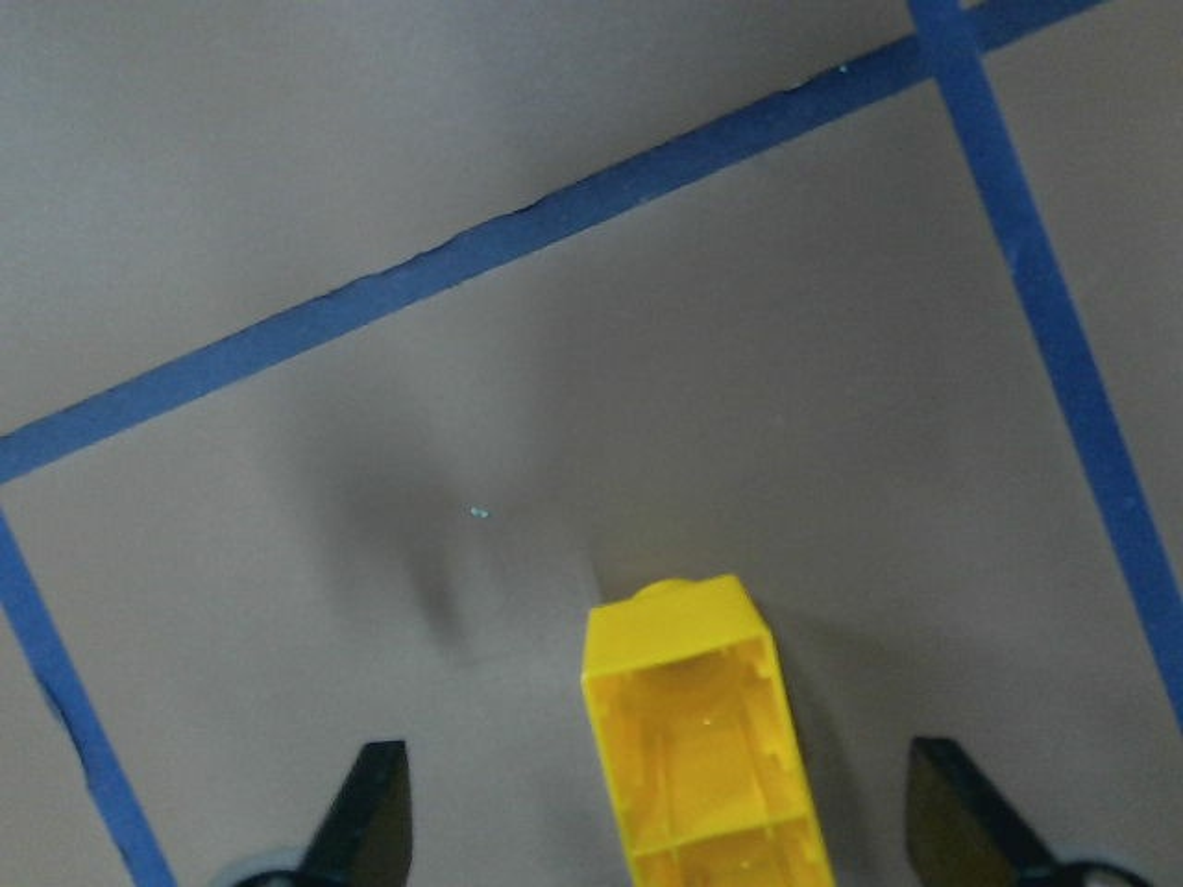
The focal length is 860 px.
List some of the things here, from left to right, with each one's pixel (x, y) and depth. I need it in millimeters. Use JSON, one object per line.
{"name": "blue tape", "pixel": [45, 651], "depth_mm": 199}
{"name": "yellow plastic block", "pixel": [703, 767], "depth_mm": 156}
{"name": "blue tape", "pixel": [771, 121], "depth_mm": 180}
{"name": "blue tape", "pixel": [949, 45], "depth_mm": 177}

